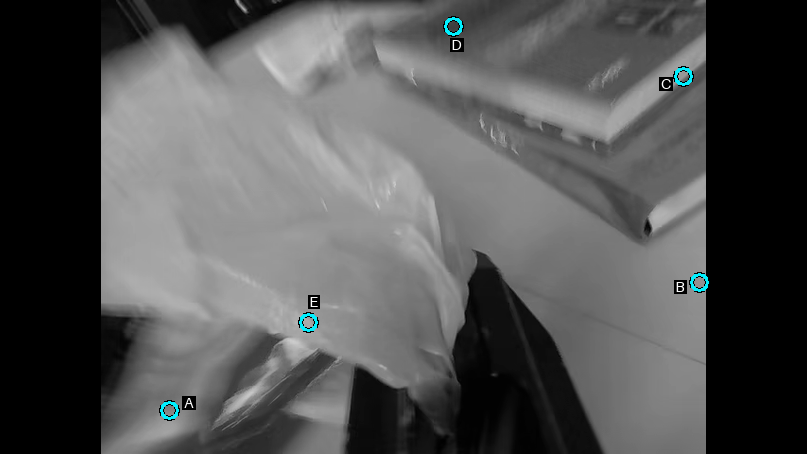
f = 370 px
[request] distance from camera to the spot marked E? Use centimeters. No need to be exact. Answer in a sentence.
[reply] From the lens, the spot marked E is about 6 cm away.
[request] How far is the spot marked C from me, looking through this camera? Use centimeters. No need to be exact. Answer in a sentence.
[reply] The distance from the camera to the spot marked C is 17 cm.
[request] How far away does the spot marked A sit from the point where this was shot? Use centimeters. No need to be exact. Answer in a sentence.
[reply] The spot marked A has a depth from the camera of 12 cm.
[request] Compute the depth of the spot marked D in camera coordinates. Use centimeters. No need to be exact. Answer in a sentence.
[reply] The distance between the lens and the spot marked D is 26 cm.
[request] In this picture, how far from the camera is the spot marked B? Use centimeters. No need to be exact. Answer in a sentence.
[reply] The distance from the camera to the spot marked B is 15 cm.
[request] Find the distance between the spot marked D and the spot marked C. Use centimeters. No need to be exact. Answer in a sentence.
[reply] The spot marked C lies at a distance from the spot marked D of about 15 cm.
